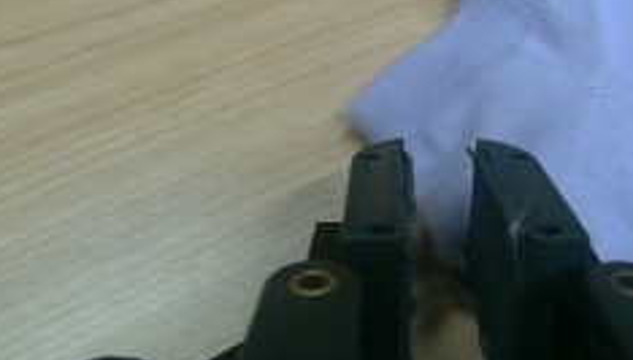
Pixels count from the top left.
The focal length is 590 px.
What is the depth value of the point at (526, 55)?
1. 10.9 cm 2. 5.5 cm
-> 1
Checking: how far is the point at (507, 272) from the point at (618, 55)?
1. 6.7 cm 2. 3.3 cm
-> 1
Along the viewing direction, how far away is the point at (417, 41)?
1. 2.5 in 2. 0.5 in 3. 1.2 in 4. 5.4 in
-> 4
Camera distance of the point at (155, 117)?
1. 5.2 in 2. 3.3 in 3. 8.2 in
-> 1
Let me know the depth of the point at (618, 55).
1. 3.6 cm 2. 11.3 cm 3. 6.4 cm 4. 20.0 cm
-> 2
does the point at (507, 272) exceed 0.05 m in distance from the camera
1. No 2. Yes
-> 2
